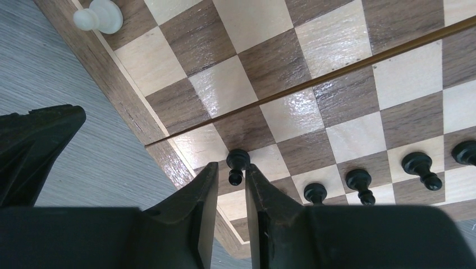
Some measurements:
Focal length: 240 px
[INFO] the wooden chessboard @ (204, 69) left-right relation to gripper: left
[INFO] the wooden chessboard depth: 0.13 m
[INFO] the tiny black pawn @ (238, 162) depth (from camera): 0.15 m
